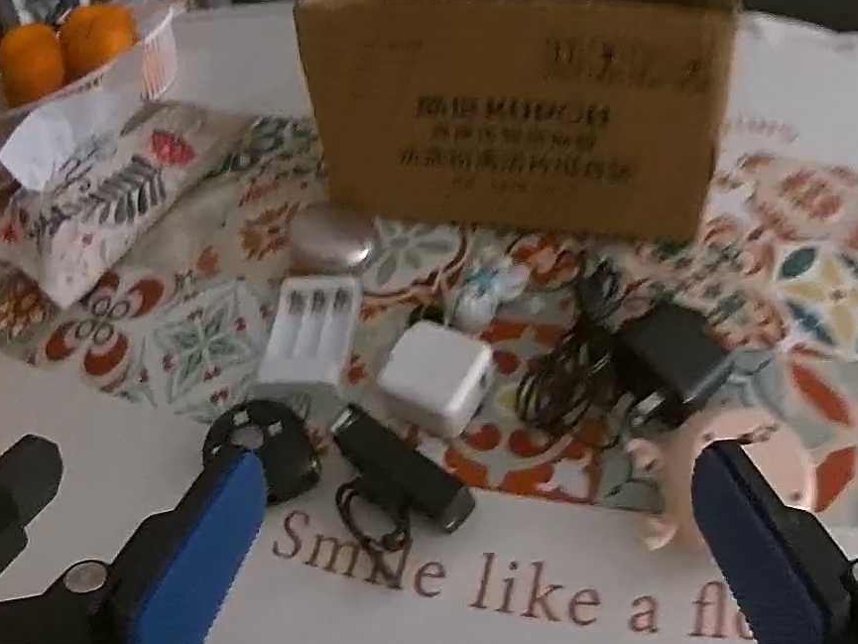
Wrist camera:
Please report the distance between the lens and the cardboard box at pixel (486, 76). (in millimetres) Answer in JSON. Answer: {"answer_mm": 301}
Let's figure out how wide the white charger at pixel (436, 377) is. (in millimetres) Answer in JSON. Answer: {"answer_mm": 49}
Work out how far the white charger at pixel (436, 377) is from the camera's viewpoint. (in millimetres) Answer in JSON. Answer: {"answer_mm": 280}
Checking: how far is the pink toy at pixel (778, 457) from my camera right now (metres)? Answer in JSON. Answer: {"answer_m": 0.229}
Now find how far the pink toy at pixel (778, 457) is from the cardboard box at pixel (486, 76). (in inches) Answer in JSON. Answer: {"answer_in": 9.0}
